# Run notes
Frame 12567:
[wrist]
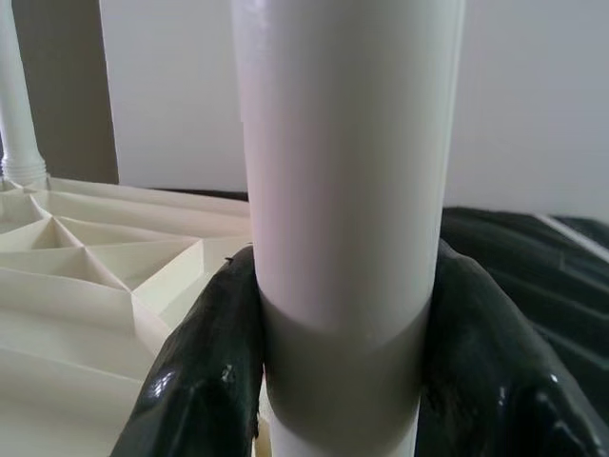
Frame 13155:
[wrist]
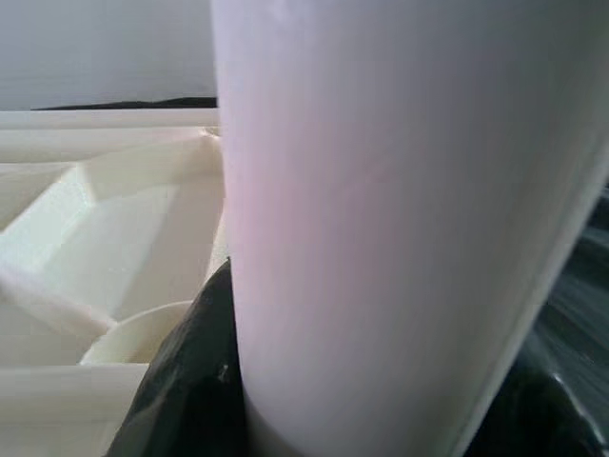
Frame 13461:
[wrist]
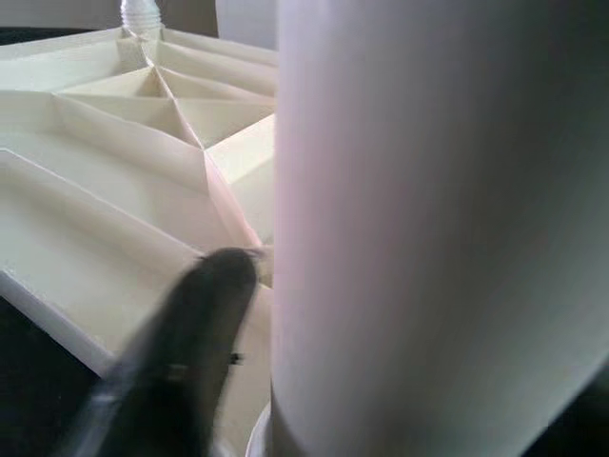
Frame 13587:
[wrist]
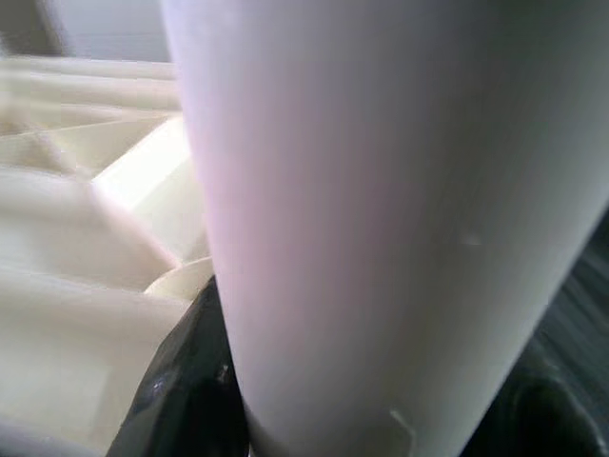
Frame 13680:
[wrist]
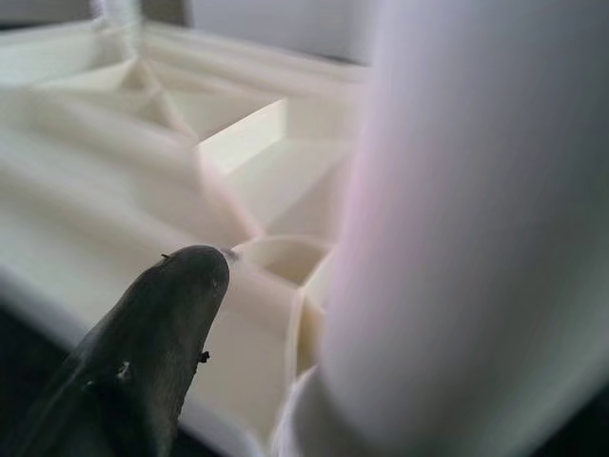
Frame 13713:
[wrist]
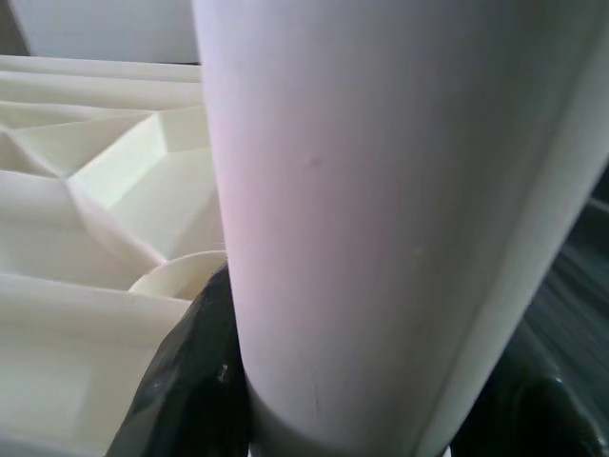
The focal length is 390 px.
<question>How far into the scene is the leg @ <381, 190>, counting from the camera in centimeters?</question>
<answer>4.5 cm</answer>
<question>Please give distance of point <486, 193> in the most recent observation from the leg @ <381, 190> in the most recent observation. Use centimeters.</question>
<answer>1.2 cm</answer>
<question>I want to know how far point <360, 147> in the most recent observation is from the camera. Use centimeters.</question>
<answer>4.3 cm</answer>
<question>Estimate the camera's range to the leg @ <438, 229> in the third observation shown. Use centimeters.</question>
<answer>5.0 cm</answer>
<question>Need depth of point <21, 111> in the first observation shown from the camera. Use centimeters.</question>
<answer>39.4 cm</answer>
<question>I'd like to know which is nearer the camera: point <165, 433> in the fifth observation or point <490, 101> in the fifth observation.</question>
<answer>point <490, 101> in the fifth observation</answer>
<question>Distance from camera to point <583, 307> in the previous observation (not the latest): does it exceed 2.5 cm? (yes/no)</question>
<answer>yes</answer>
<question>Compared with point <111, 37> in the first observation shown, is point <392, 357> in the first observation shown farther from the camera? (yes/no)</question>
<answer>no</answer>
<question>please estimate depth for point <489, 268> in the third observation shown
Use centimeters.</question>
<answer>5.1 cm</answer>
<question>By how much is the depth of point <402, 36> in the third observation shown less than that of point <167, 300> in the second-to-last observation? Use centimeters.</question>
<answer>3.0 cm</answer>
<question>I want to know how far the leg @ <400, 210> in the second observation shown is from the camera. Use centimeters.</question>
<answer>4.7 cm</answer>
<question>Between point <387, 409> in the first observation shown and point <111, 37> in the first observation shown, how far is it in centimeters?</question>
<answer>61.1 cm</answer>
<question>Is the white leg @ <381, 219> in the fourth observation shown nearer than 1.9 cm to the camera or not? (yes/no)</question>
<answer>no</answer>
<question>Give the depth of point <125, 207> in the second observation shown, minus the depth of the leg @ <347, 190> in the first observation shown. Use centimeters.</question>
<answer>16.9 cm</answer>
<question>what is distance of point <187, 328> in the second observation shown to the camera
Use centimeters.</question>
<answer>6.3 cm</answer>
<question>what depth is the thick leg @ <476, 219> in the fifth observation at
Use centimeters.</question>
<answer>5.2 cm</answer>
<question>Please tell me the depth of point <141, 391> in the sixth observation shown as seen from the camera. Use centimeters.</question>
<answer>5.6 cm</answer>
